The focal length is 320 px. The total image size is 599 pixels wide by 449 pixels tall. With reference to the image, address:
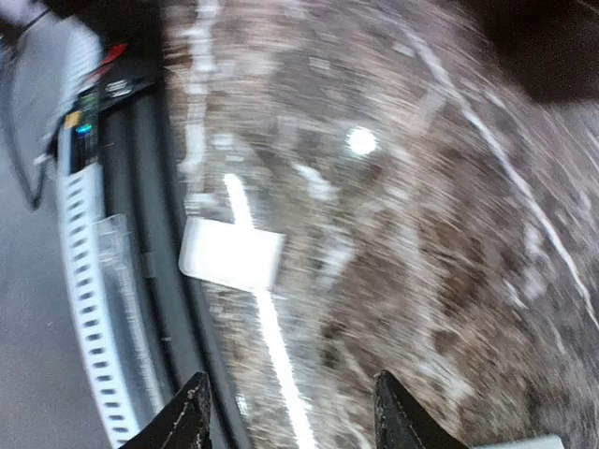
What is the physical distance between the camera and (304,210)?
18.9 cm

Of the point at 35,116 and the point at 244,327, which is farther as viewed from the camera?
the point at 35,116

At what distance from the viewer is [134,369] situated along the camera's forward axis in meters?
0.19

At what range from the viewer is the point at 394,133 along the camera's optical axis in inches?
7.30

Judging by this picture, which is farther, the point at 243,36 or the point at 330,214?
the point at 243,36

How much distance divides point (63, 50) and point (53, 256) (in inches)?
10.02

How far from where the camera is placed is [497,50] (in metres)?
0.18

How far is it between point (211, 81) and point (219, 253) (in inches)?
5.05

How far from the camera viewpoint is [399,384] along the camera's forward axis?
3.13 inches

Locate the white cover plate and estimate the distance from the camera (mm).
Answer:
(231, 254), 192 mm

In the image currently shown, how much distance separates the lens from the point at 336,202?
0.611 feet

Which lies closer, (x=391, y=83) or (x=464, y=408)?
(x=464, y=408)

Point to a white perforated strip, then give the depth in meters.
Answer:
[89, 281], 0.213 meters

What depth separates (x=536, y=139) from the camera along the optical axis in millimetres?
165

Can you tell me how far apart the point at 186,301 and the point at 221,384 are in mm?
58

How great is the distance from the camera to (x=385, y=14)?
0.20 metres

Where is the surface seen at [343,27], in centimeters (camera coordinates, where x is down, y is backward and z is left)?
(-14.7, -20.5, -4.0)

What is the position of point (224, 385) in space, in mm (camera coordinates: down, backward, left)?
(101, -182, 42)

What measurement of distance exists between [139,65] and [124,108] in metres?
0.04
